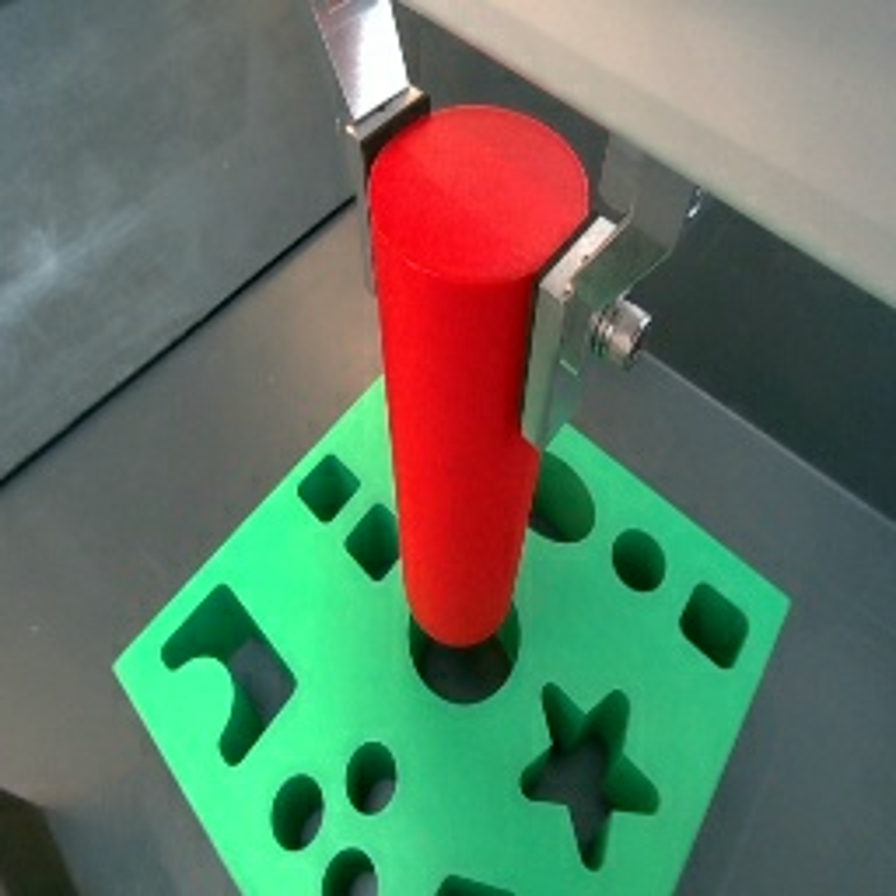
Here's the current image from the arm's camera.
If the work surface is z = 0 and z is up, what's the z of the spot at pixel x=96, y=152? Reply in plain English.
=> Its height is 82 millimeters.
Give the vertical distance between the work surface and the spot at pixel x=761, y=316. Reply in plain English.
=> It's 59 millimeters up.
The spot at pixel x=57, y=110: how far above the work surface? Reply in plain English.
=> Its height is 104 millimeters.
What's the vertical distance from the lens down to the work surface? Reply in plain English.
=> The camera is at 290 millimeters.
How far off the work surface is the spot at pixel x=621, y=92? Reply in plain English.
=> Its height is 253 millimeters.
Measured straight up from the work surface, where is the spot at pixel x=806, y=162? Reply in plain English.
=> Its height is 254 millimeters.
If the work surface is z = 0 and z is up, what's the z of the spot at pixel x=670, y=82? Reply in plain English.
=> Its height is 256 millimeters.
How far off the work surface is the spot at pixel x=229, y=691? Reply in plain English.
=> It's 49 millimeters up.
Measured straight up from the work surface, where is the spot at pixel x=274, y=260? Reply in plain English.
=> It's 0 millimeters up.
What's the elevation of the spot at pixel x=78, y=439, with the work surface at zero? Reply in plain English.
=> Its height is 0 millimeters.
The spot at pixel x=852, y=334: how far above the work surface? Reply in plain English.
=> Its height is 75 millimeters.
